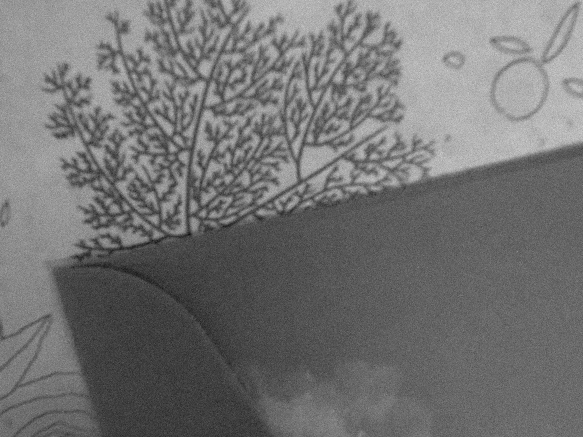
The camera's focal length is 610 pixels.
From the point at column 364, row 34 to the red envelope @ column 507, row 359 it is 0.06 m.
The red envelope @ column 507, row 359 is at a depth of 0.11 m.
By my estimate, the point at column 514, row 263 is 0.10 m from the camera.
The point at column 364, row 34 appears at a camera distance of 0.10 m.
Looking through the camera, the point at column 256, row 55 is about 0.09 m away.
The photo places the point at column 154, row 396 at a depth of 0.10 m.
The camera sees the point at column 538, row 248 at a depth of 0.10 m.
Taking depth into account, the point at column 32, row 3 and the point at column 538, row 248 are 0.09 m apart.
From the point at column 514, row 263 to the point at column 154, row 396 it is 0.06 m.
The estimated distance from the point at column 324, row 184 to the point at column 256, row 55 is 0.02 m.
